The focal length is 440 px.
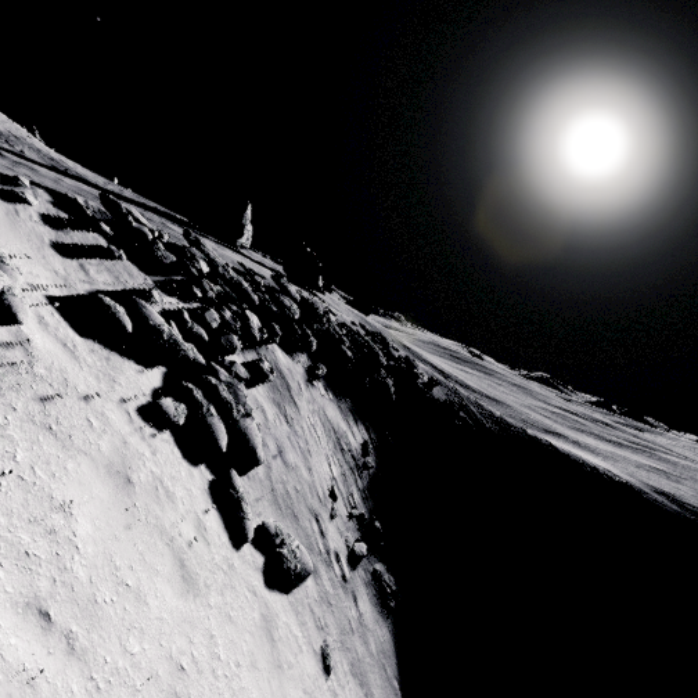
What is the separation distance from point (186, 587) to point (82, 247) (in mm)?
9389

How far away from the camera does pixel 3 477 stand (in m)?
6.15

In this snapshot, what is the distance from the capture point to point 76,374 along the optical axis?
8642 millimetres

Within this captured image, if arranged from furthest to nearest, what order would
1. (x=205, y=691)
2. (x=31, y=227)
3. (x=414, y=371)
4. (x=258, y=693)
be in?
(x=414, y=371)
(x=31, y=227)
(x=258, y=693)
(x=205, y=691)

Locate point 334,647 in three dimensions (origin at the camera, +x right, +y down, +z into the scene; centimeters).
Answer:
(-43, 872, 1230)

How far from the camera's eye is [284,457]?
1520cm

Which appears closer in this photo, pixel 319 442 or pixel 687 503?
pixel 319 442

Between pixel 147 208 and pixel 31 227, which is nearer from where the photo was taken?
pixel 31 227

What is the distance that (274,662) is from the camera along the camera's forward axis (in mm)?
9606

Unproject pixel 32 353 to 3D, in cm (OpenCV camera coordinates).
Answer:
(-562, 12, 793)

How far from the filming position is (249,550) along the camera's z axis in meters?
11.0

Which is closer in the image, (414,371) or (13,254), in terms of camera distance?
(13,254)

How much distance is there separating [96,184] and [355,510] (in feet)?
145

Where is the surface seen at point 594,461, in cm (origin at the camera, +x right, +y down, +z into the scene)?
(2962, 1379, 5230)

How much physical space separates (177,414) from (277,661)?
6.18 metres

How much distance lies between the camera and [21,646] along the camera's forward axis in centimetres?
512

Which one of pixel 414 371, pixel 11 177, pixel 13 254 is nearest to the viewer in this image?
pixel 13 254

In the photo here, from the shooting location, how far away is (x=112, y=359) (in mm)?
10008

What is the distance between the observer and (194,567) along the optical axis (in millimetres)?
8773

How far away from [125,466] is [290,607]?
20.3 ft

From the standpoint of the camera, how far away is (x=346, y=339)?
27168 mm

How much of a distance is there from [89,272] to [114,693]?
9632 millimetres

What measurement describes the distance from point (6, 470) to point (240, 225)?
56126 mm
